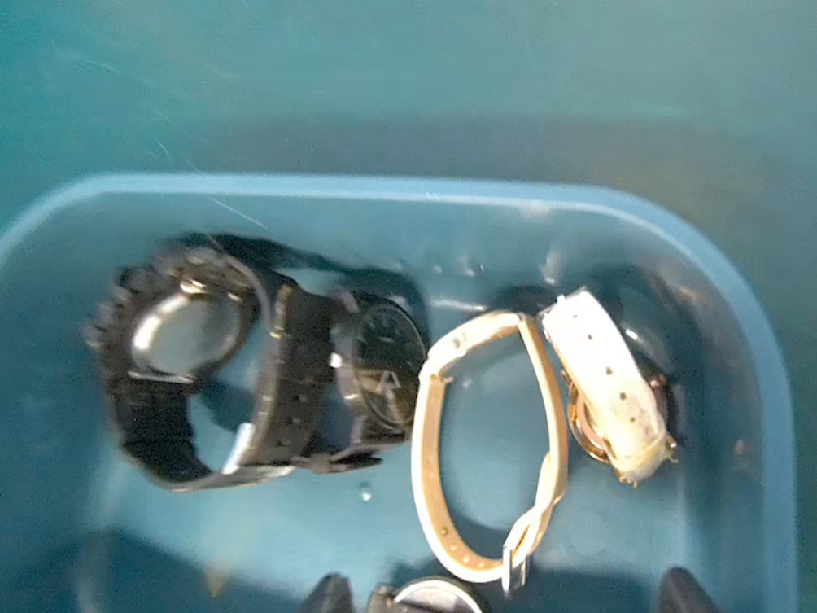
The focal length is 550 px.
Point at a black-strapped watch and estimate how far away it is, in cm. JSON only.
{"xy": [202, 294], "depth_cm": 18.2}
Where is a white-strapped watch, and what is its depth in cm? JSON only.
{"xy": [478, 568], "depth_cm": 16.7}
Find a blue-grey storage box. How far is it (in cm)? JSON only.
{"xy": [72, 602], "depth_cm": 19.4}
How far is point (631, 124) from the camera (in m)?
0.204
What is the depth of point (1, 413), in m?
0.177
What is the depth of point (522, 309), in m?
0.184
